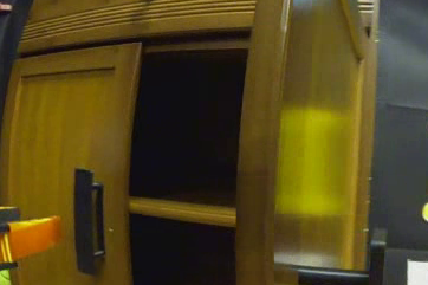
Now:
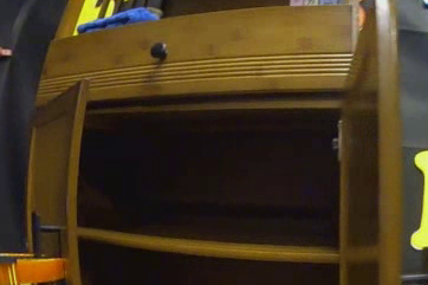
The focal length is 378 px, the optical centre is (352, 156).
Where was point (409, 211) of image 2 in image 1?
[423, 181]
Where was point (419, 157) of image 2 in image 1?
out of view
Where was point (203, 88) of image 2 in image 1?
[196, 25]
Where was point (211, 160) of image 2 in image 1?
[209, 116]
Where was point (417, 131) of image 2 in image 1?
out of view
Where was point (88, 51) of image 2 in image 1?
out of view
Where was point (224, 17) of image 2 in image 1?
out of view
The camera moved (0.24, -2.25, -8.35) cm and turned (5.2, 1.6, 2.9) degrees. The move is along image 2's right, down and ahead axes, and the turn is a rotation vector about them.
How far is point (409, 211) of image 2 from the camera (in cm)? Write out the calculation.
Same point in image 1: (423, 181)
Lens distortion: too large to triangulate
Estimated depth ≈ 106.3 cm
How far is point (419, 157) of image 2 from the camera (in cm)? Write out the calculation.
Same point in image 1: out of view, so can't triangulate
Estimated depth ≈ 107.7 cm
